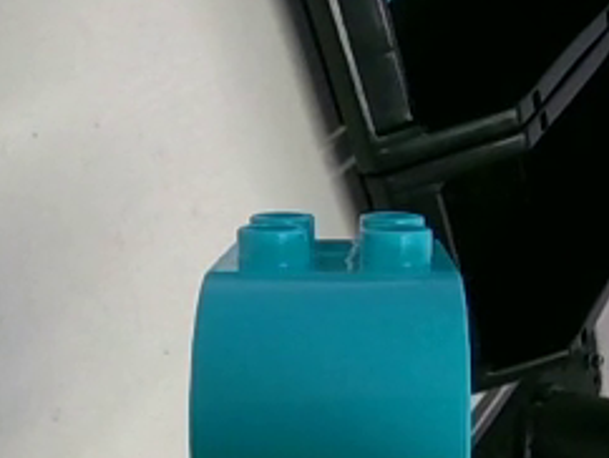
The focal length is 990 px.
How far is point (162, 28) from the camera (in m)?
0.33
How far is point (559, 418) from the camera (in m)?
0.56
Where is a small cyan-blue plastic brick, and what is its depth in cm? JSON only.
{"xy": [330, 431], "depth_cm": 10.8}
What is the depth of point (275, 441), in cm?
10.8
